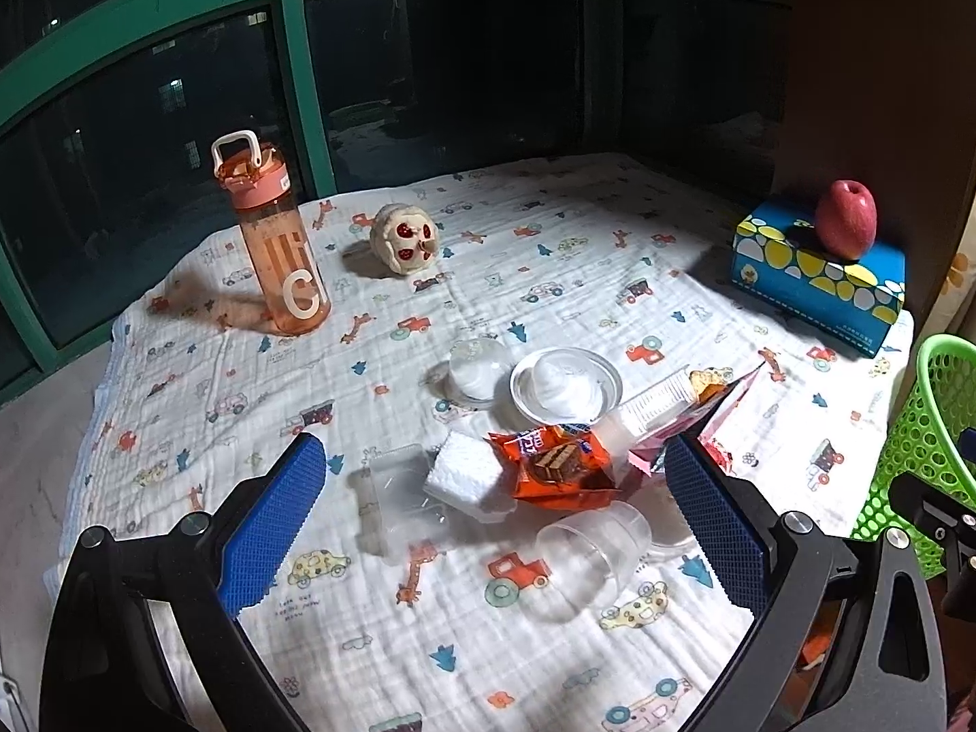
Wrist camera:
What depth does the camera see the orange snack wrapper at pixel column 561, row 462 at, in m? Roughly 0.246 m.
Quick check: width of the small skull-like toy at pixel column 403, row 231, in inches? Approximately 3.7 in.
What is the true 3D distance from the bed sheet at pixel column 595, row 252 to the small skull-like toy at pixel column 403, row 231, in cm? That's roughly 25.0 cm.
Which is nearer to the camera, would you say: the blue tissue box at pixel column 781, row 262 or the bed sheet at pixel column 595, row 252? The blue tissue box is in front.
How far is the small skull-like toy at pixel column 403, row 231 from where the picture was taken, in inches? The depth is 19.2 in.
